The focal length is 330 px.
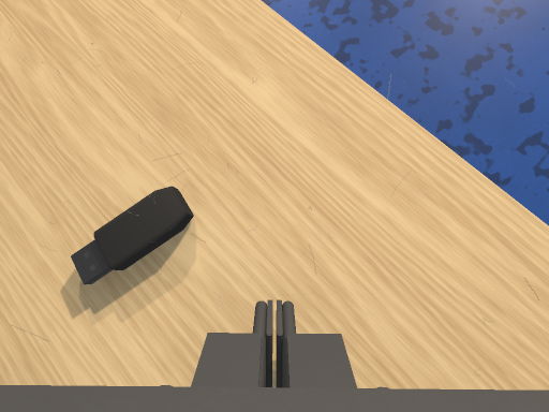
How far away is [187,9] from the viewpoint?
0.461 feet

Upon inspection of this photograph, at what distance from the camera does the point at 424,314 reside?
0.10 m

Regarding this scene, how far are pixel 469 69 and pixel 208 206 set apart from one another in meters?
0.10

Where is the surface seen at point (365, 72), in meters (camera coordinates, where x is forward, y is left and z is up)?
(0.124, -0.034, 0.050)

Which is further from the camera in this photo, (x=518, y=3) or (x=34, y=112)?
(x=34, y=112)

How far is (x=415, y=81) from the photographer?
0.12m

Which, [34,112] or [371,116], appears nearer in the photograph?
[371,116]

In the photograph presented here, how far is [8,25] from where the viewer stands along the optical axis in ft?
0.50

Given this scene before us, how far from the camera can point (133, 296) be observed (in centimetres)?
12.0

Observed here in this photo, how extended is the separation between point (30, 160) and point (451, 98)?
0.17 m

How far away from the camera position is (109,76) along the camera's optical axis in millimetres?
140

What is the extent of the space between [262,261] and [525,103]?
105mm

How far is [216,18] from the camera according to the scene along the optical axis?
137 millimetres

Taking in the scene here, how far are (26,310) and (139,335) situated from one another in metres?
0.05

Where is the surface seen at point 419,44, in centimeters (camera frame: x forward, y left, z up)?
(12.3, -5.4, 6.0)

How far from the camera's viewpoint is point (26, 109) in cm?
14.2

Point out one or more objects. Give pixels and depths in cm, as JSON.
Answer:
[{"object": "plug", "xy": [133, 234], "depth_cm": 11.5}]
